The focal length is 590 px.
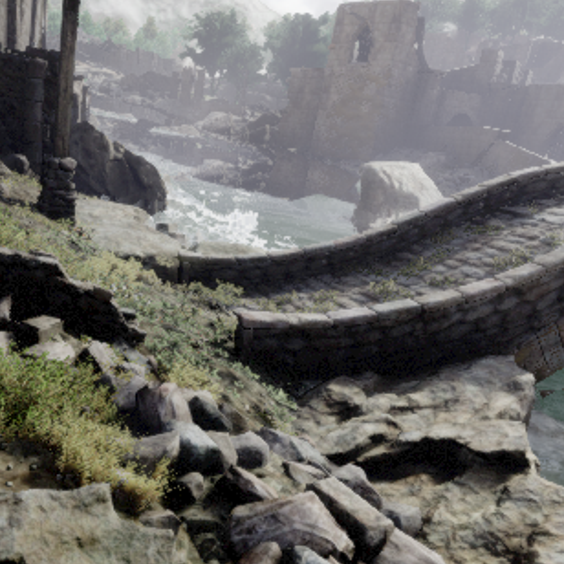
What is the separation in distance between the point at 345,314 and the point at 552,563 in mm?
4449

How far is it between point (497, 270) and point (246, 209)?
21.6m

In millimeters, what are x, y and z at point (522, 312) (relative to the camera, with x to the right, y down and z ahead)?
(3684, 522, 10202)

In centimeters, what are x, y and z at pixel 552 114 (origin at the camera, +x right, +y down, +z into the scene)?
(1936, -1225, 4934)

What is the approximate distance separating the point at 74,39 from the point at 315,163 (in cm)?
3846

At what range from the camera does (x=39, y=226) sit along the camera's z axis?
33.0 ft

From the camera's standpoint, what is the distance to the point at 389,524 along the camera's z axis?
477cm

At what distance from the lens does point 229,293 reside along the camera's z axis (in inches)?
460

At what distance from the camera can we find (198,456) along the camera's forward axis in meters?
4.69

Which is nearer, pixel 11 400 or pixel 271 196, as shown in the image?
pixel 11 400

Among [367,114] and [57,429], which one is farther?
[367,114]

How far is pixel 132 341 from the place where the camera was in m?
6.53

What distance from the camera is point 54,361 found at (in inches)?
201

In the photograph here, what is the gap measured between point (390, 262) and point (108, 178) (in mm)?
10500

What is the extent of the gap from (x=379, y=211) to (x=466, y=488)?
26755 mm

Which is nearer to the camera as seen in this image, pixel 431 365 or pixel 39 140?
pixel 431 365

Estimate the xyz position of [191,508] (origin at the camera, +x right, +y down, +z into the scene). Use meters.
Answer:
(-0.72, 1.77, 4.42)

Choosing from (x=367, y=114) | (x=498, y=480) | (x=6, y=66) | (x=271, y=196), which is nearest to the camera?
(x=498, y=480)

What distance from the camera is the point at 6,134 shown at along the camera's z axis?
14.1 meters

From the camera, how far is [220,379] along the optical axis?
24.2 feet

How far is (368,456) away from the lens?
6.85 m

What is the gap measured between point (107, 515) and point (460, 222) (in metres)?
12.1

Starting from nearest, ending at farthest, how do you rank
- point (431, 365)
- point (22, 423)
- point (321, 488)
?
1. point (22, 423)
2. point (321, 488)
3. point (431, 365)
